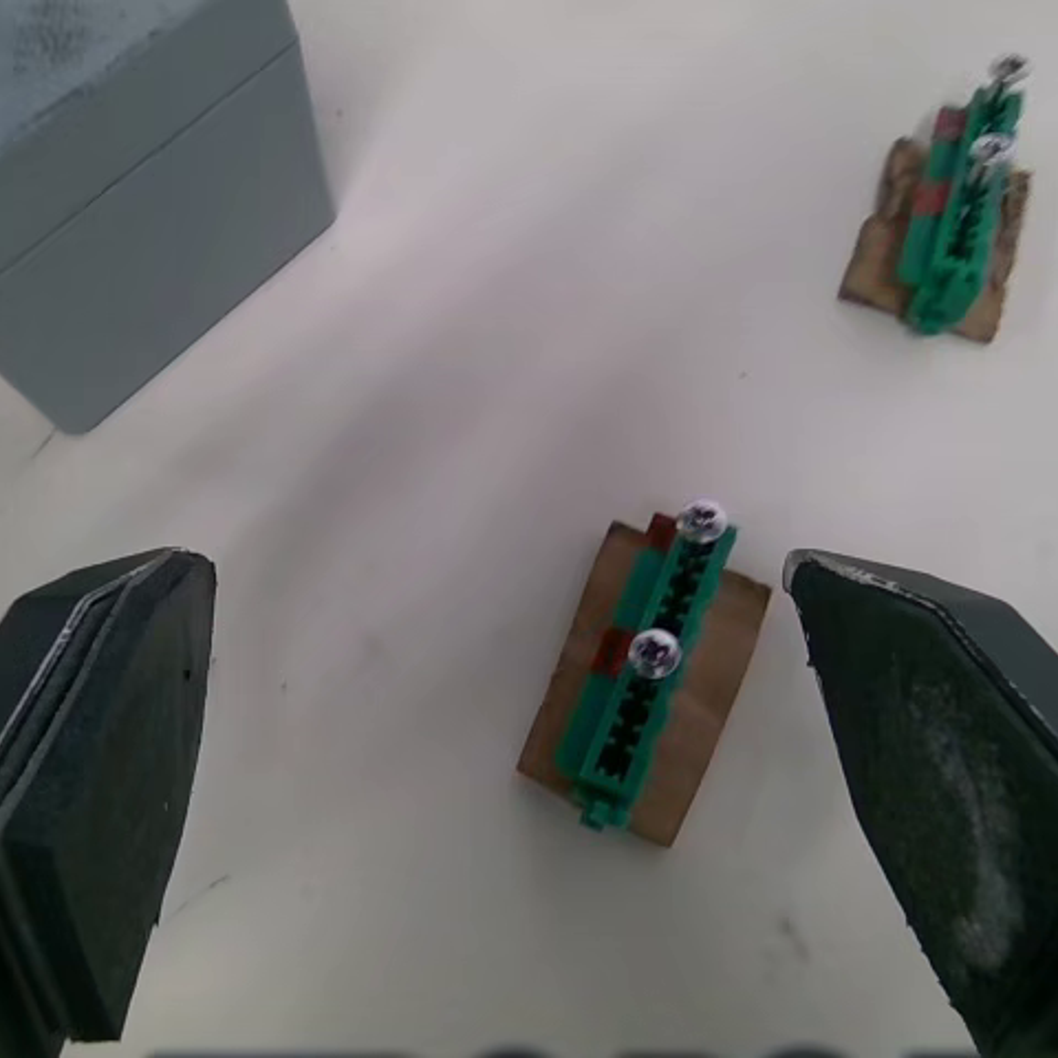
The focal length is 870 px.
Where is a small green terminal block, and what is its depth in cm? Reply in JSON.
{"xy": [635, 677], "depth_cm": 12.8}
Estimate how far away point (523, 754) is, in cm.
13.4
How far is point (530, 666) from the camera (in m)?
0.140
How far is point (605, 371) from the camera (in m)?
0.156
